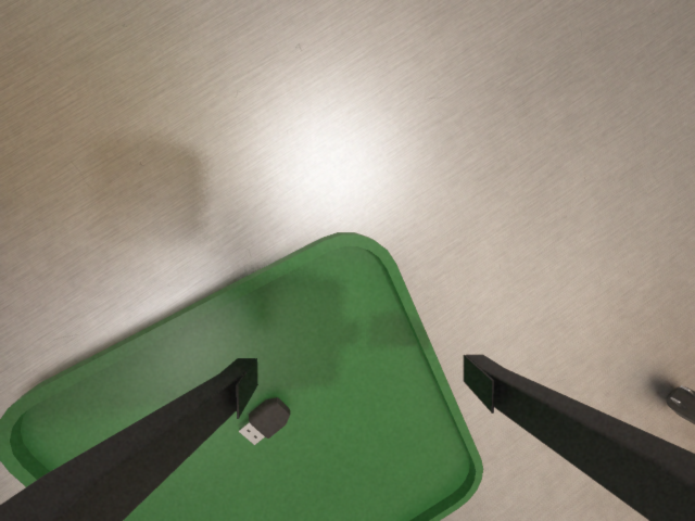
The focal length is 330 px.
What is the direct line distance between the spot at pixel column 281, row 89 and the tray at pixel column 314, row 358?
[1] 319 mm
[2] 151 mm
2
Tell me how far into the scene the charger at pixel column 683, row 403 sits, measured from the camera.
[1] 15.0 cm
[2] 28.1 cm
2
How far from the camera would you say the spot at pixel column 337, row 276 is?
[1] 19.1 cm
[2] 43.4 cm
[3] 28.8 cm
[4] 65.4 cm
1
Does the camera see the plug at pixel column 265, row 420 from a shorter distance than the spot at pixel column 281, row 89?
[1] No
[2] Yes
1
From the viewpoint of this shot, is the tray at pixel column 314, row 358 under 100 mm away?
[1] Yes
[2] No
2
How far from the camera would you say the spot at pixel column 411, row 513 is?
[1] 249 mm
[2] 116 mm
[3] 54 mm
1
